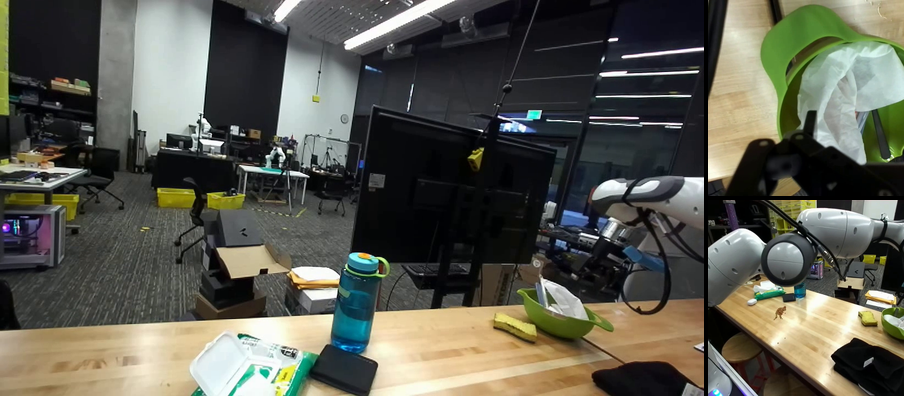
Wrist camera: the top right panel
Query: How far off is the crumpled tissue located at x=830, y=95 from the green bowl located at x=808, y=24?
Result: around 8.1 cm
Query: how far the dark utensil located at x=881, y=135 from the bench located at x=737, y=109
Result: around 20.8 cm
Query: please estimate depth for the dark utensil located at x=881, y=135
Result: around 27.7 cm
Query: what's the real distance point x=748, y=7 to point x=901, y=31
Result: around 20.7 cm
